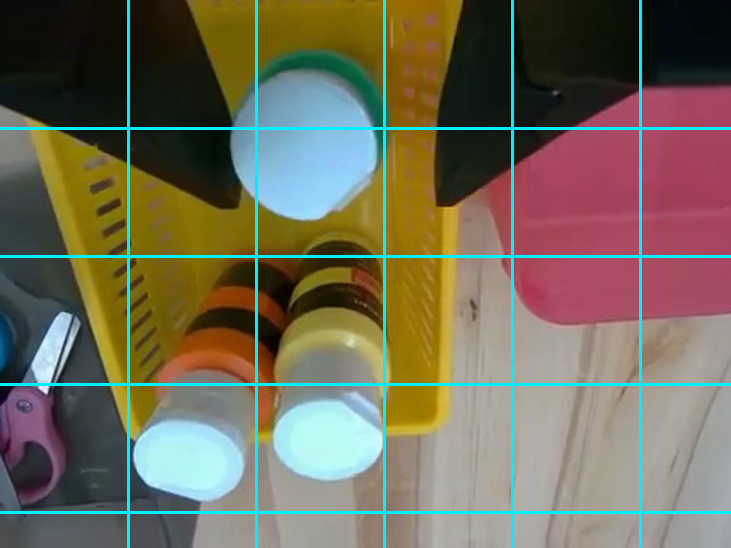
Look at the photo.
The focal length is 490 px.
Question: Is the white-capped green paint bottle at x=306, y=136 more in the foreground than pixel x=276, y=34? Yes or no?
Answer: yes

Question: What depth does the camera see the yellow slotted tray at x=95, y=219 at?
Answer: 153mm

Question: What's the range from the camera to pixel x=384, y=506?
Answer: 275mm

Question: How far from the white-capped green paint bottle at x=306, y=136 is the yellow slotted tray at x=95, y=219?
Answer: 98mm

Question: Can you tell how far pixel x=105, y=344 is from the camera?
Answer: 159mm

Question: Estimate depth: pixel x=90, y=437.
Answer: 245mm

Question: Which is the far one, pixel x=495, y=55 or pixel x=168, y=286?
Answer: pixel x=168, y=286

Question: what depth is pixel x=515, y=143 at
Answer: 72mm

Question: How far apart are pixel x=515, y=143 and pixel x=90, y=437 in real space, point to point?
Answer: 255mm

